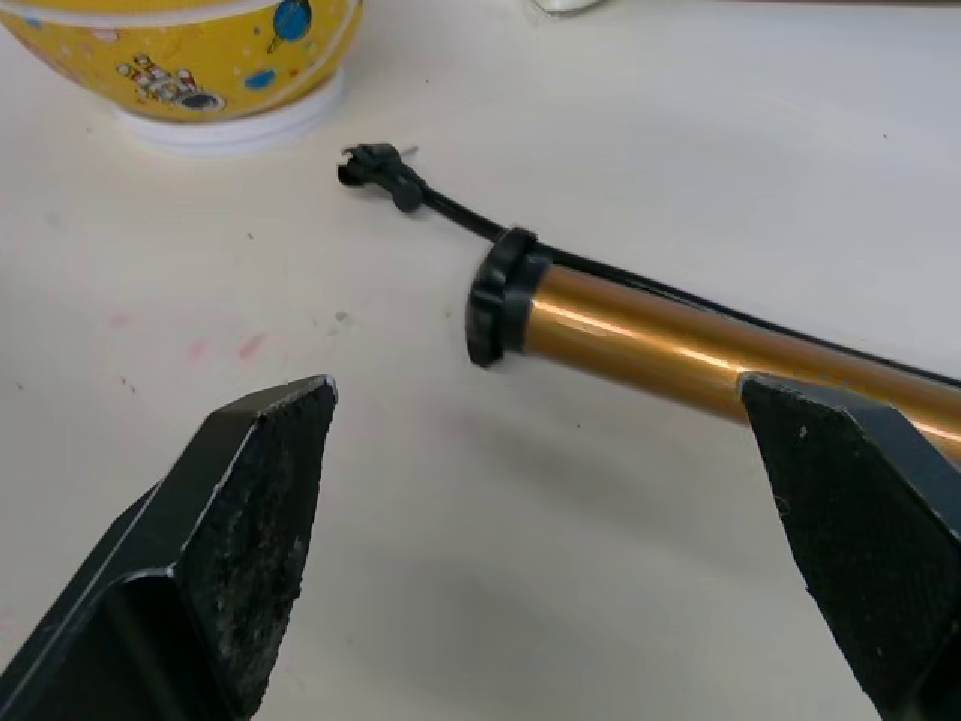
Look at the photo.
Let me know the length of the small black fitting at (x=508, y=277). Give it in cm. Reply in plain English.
close to 4.7 centimetres
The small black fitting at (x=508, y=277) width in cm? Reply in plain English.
Best guess: 1.9 centimetres.
